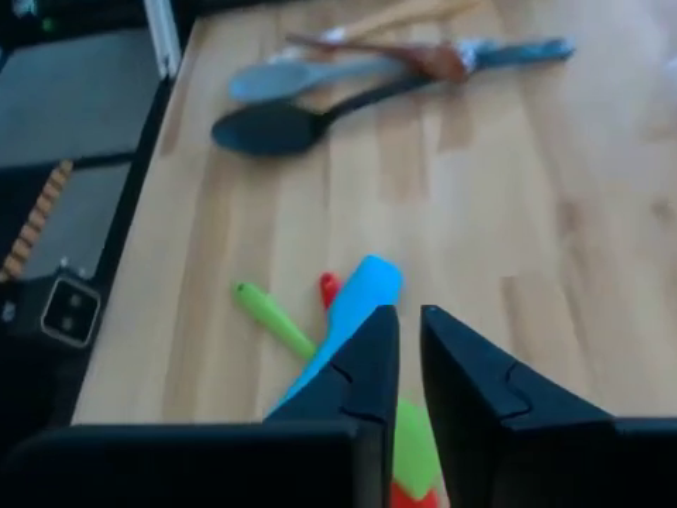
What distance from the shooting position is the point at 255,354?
342mm

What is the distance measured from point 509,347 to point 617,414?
0.241 feet

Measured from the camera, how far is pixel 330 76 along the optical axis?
480 mm

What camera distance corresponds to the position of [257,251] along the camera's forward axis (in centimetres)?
39.0

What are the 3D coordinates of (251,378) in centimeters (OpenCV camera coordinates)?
(-6.1, 8.8, 33.3)

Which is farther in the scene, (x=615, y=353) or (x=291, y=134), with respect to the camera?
(x=291, y=134)

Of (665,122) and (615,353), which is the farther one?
(665,122)

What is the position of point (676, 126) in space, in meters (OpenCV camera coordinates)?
(0.281, -0.107, 0.361)

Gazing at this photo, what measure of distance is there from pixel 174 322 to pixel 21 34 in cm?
54.4

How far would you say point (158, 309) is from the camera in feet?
1.254

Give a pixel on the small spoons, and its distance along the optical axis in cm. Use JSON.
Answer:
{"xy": [272, 129], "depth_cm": 43.1}

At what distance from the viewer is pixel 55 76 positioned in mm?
2299

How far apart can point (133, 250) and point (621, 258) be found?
39.8 cm

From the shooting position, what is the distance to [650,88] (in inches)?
15.24

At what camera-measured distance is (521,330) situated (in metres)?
0.306

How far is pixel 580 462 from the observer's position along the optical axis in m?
0.042

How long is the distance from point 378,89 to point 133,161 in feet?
0.846

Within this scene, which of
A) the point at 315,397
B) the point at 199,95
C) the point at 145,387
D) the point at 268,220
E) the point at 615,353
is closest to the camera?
the point at 315,397
